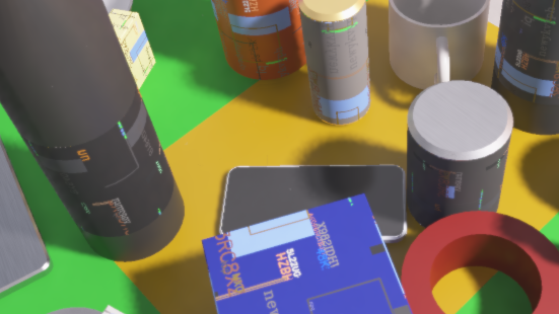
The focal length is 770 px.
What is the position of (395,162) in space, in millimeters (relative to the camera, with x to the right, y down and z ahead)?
(100, 5, 665)

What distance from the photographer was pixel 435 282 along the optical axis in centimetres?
58.7

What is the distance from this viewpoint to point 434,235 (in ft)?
1.846

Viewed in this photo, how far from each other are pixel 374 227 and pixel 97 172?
19.7cm

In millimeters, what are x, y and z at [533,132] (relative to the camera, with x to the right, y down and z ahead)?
(218, -21, 663)

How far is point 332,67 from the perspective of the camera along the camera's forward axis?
634mm

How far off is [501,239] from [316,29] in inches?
8.36

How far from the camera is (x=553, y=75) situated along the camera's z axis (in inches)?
23.78

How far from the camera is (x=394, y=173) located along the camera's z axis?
648mm

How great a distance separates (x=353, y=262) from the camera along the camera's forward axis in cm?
51.9

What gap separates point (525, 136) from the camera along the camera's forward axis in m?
0.665

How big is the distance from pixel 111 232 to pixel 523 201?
33.1 centimetres

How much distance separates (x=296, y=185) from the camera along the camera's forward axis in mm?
653
